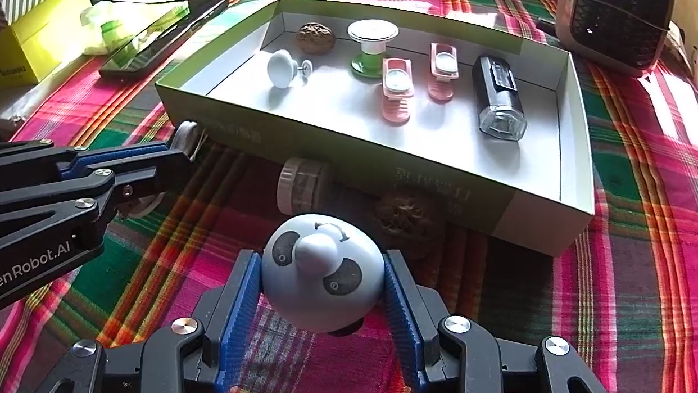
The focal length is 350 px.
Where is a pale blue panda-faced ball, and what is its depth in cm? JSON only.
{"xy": [323, 270], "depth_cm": 10.6}
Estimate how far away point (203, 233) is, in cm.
16.4
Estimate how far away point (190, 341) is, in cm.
7.2
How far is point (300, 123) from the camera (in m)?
0.152
